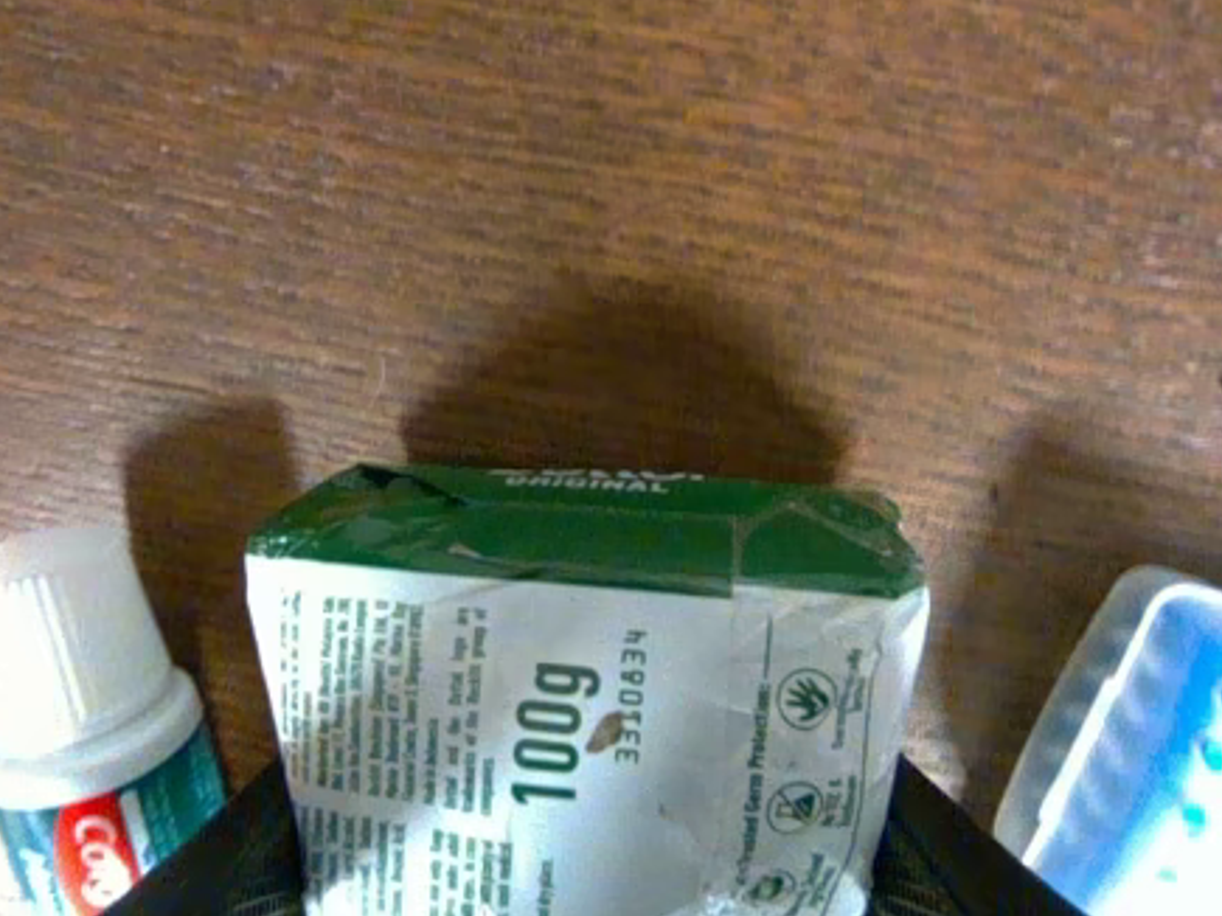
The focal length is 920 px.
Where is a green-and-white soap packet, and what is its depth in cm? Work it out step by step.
Pixel: (568, 703)
Edges: (271, 709), (908, 709)
Size in pixels = 908 - 271 = 637 px
Actual size ≈ 5.0 cm
Depth = focal length * actual size / size in pixels = 920 * 5.0 / 637 = 7.2 cm
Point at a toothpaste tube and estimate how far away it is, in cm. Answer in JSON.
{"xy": [88, 731], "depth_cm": 8.5}
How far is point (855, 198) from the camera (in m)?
0.09
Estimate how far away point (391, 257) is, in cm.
9.3
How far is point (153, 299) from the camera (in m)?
0.10
